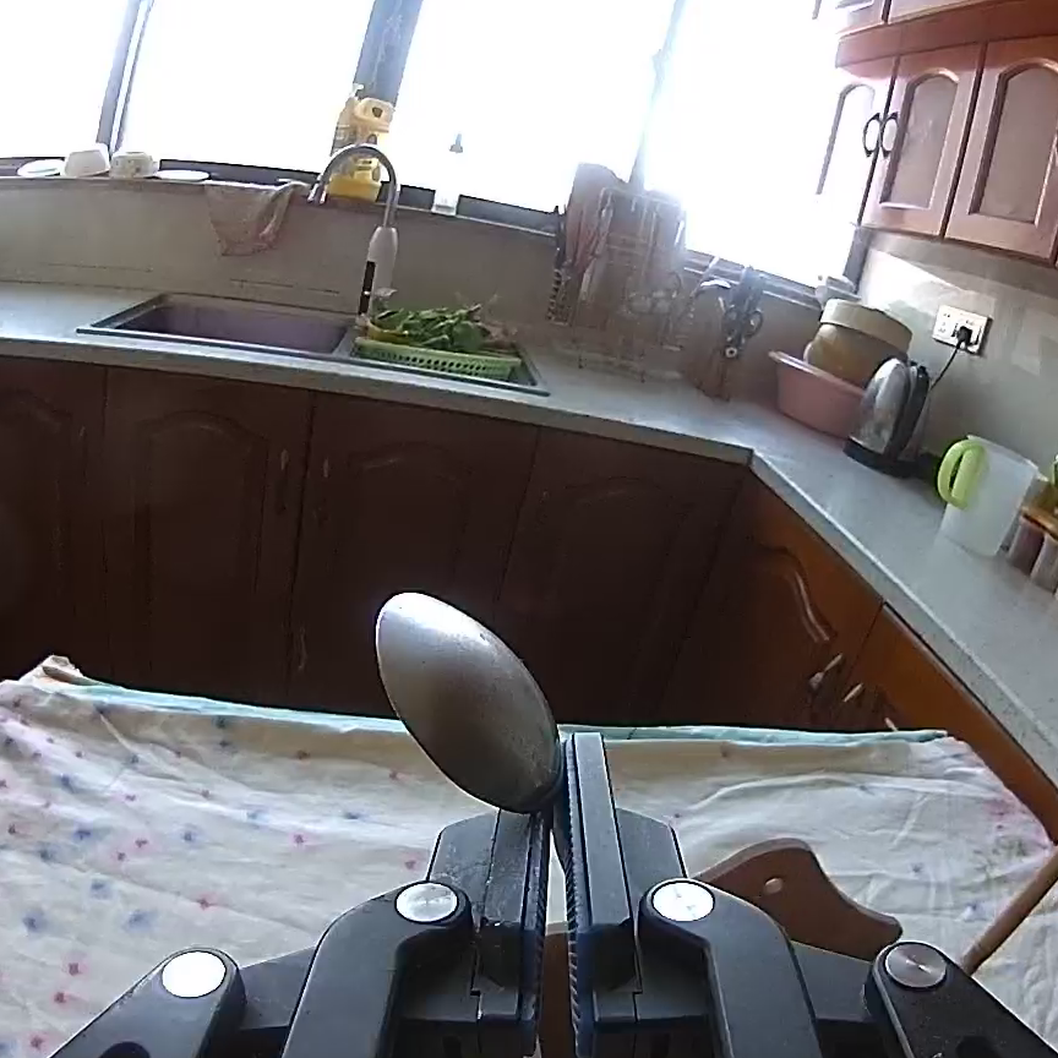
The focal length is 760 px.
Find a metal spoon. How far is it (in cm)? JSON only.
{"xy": [463, 691], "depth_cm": 9.5}
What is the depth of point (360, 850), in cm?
38.5
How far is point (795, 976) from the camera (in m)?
0.063
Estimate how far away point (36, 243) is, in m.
1.337
